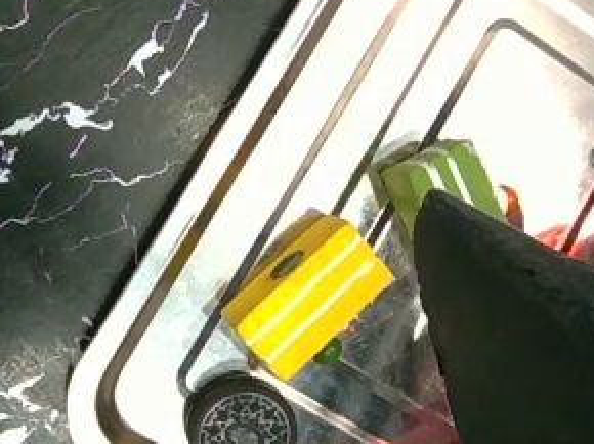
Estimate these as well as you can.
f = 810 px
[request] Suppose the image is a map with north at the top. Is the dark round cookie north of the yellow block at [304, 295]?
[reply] no
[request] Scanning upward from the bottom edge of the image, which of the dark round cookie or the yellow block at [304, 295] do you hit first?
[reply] the dark round cookie
